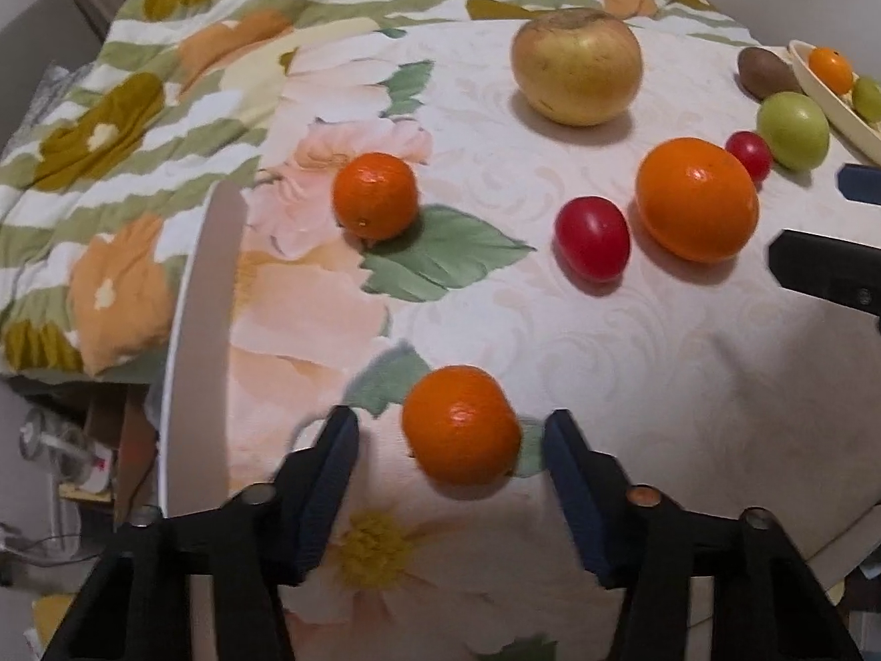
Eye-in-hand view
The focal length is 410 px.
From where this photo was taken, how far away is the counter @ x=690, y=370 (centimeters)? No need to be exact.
14cm

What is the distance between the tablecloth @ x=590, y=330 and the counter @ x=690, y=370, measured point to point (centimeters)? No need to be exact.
4cm

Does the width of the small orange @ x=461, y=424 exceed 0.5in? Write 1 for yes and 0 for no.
1

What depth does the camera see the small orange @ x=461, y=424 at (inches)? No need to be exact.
4in

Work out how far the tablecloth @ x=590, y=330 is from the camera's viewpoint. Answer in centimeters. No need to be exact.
15cm

